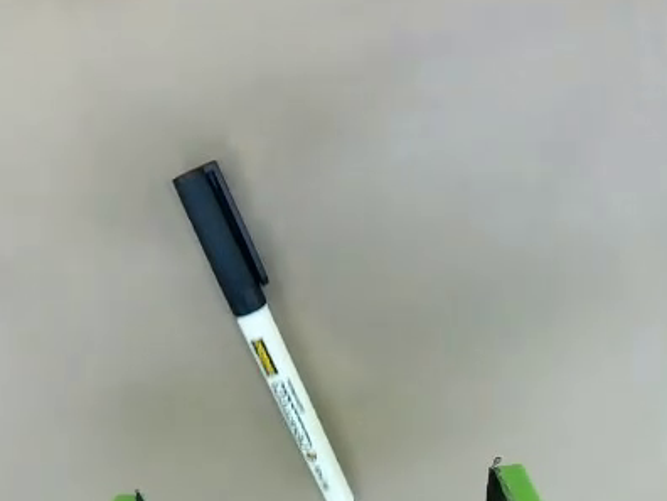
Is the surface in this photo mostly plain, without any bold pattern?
Yes, the surface is plain and light-coloured.
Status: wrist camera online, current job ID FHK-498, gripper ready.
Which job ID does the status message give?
The job ID is FHK-498.
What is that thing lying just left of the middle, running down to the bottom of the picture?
A capped marker pen
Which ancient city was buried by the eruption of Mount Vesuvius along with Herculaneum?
Pompeii was buried by the eruption in AD 79.
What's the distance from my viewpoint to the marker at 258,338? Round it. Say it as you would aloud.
Eight inches
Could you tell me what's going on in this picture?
A white marker with a black cap lies on a plain, light greyish-beige surface, with green-tipped gripper fingers just showing at the bottom edge.
